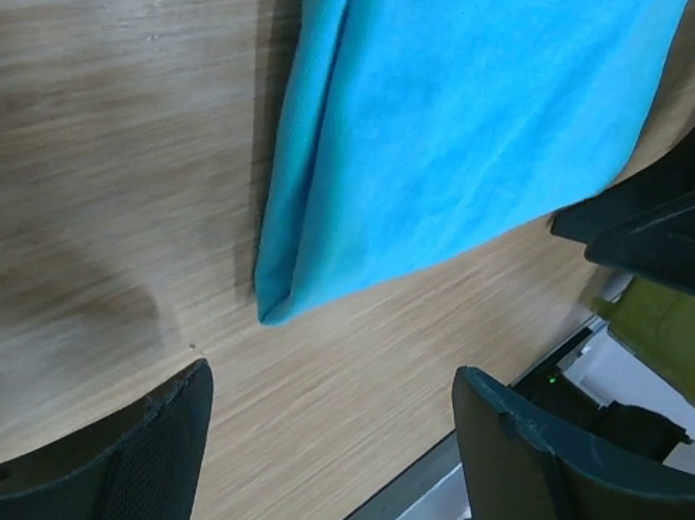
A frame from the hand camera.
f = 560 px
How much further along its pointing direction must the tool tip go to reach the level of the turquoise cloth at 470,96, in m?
Approx. 0.06 m.

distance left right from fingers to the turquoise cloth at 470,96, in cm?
4 cm to the right.

